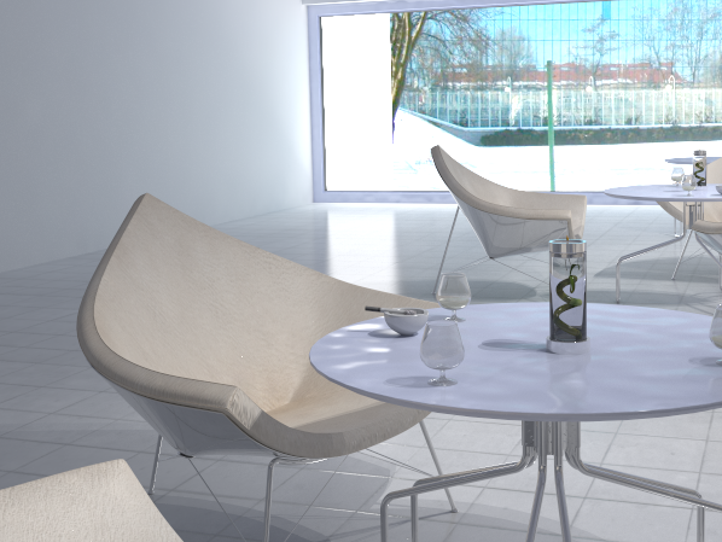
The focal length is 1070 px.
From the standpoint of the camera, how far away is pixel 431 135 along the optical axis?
12.2m

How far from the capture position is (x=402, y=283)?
5831mm

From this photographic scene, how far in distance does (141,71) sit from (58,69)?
100 centimetres

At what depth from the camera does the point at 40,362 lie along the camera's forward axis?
4.20m

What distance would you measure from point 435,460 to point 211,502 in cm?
57

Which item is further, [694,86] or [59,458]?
[694,86]

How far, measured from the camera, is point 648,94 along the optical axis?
443 inches

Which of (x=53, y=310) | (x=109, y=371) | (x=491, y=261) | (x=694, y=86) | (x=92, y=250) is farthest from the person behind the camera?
(x=694, y=86)

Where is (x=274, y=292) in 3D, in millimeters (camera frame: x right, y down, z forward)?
(-215, 54, 2686)

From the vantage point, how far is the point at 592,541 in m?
2.35

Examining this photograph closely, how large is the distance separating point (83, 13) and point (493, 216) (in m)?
3.80

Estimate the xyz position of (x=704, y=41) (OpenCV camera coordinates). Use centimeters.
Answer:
(356, -238, 1095)

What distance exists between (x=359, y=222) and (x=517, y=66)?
3.73 metres

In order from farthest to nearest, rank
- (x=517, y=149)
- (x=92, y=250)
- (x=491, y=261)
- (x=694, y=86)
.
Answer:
(x=517, y=149), (x=694, y=86), (x=92, y=250), (x=491, y=261)

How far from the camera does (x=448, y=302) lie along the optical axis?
206cm

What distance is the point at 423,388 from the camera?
1.60 m

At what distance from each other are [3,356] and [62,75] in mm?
3308

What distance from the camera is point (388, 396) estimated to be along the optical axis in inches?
61.3

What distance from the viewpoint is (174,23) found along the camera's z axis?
27.6 ft

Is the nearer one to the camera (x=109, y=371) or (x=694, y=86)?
(x=109, y=371)

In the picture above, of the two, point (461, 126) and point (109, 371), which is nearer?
point (109, 371)

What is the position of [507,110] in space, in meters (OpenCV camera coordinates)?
(1.63, -1.79, 11.82)

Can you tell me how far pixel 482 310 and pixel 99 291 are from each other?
81 centimetres
